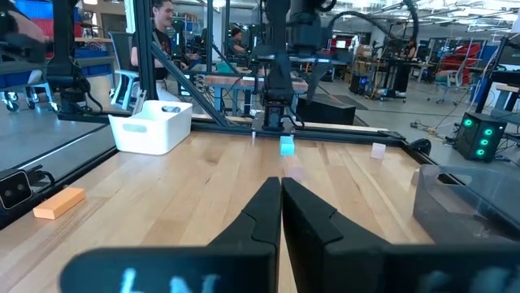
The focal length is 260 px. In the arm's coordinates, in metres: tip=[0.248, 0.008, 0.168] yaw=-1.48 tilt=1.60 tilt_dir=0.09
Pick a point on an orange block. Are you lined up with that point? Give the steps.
Orange block: at (53, 207)
Where the gripper would land, going straight down: below the picture
Error right in the picture ≈ -0.290 m
Error up in the picture ≈ 0.221 m
Picture right, in the arm's axes = (cos(yaw), sin(yaw)) = (cos(-1.48), sin(-1.48)) = (0.091, -0.996)
Picture up, in the arm's axes = (-sin(yaw), cos(yaw)) = (0.996, 0.091)
Move = error right × picture right + error up × picture up = -0.290 × (0.091, -0.996) + 0.221 × (0.996, 0.091) = (0.194, 0.309) m
Goal = tip + move = (0.248, 0.008) + (0.194, 0.309) = (0.442, 0.317) m
Distance to move = √(0.194² + 0.309²) = 0.365 m
Lined up (within 0.02 m)? 0.365 ≥ 0.02, so no
